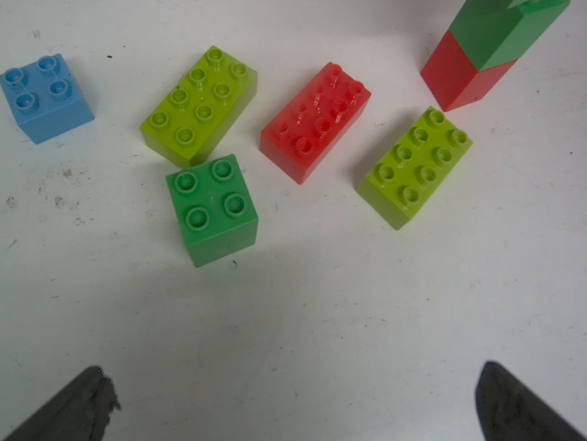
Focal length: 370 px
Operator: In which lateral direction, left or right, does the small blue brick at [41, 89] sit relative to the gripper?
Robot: Confirmed: left.
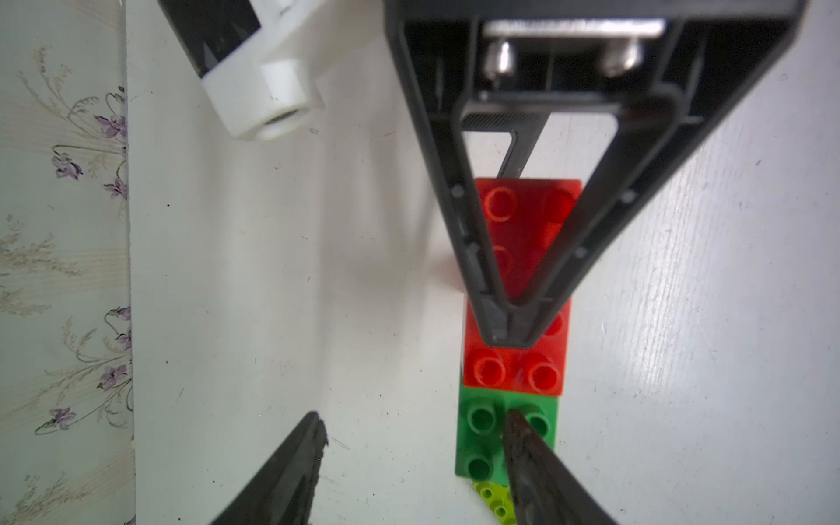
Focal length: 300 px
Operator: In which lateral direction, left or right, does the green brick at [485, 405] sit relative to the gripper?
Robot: Confirmed: right.
